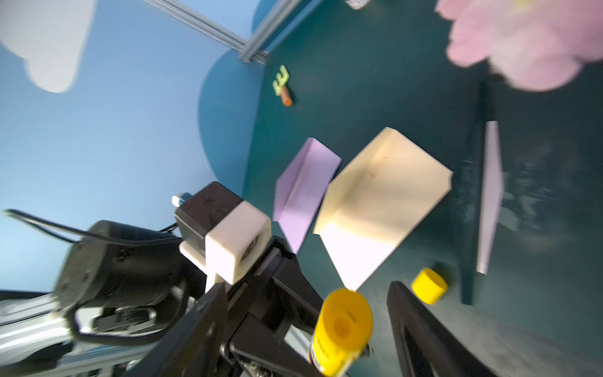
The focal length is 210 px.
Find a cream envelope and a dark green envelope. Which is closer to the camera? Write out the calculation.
Cream envelope: at (381, 202), depth ≈ 31.5 cm
Dark green envelope: at (469, 196), depth ≈ 23.2 cm
Comparison: 23.2 < 31.5
Closer: dark green envelope
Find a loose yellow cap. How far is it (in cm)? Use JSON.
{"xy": [429, 290], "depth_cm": 22.8}
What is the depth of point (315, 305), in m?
0.158
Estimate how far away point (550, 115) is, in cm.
19.4
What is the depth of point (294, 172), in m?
0.500
